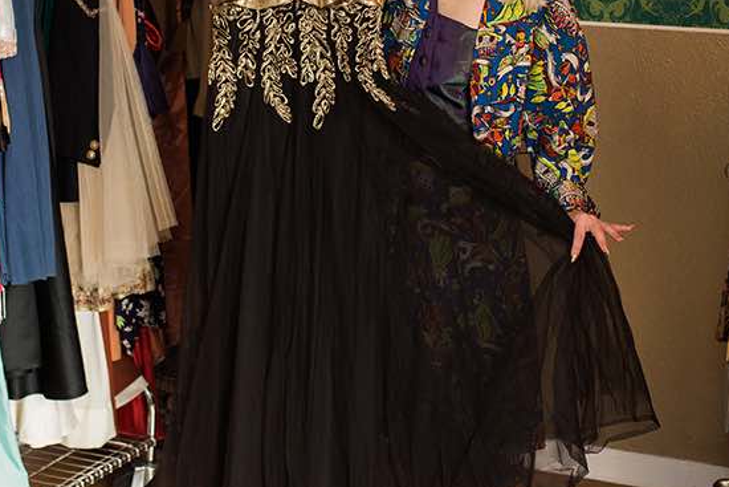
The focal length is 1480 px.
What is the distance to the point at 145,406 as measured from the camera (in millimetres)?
3599

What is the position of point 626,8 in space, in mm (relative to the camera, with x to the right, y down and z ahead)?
(641, -574, 3595)

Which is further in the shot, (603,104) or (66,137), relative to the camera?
(603,104)

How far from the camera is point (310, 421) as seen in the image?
2.83m

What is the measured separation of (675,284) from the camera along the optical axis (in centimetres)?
368

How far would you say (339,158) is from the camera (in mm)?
2821

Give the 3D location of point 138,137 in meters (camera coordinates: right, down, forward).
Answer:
(-0.48, -0.23, 3.16)

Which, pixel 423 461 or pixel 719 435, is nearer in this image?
pixel 423 461

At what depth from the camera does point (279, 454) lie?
2.87m

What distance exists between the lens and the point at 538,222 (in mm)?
2772

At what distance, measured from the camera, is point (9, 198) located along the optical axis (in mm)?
2934

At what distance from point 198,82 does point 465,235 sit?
952mm

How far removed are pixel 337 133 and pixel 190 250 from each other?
50 centimetres

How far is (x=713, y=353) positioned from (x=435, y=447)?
1.15 metres

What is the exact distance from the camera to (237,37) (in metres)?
2.86

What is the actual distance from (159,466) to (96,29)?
935 mm

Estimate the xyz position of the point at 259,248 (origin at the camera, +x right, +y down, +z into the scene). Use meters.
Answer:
(-0.20, 0.01, 2.86)

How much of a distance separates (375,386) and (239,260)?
366mm

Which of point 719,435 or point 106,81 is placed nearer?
point 106,81

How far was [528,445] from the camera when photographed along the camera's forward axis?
2.76 meters

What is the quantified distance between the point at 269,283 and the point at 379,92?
1.40 ft
